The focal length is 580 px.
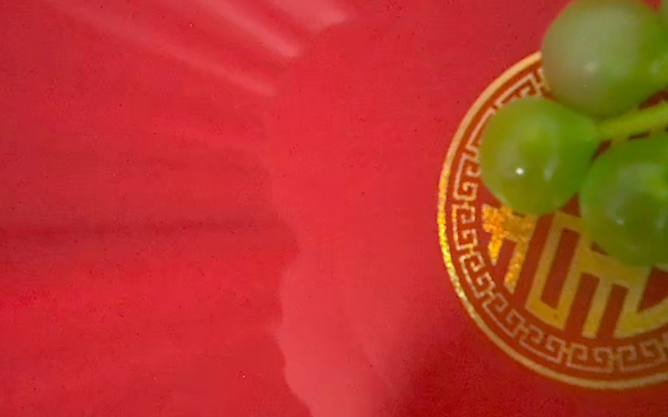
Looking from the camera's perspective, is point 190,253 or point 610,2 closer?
point 610,2

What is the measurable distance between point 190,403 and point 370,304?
0.04 meters

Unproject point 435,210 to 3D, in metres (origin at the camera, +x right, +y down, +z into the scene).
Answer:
(0.020, 0.000, 0.110)

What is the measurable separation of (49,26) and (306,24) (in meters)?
0.04

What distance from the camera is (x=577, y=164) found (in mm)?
88

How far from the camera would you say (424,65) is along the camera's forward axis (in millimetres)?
111

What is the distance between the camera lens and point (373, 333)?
0.373ft

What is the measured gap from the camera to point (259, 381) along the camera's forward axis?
0.12m

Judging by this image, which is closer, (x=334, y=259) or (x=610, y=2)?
(x=610, y=2)

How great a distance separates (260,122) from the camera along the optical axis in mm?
121

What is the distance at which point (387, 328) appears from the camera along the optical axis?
113 mm

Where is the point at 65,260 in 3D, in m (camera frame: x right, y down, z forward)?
(-0.046, 0.009, 0.109)

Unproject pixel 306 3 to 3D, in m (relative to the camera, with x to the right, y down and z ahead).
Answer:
(-0.005, -0.038, 0.118)

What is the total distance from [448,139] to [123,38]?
6.3 centimetres

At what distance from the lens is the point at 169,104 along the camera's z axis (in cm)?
11.7

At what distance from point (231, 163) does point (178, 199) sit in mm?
12

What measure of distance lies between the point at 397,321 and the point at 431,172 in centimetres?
2.8

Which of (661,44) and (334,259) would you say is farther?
(334,259)

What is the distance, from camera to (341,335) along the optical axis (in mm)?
116

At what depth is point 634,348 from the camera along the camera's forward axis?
3.81 inches
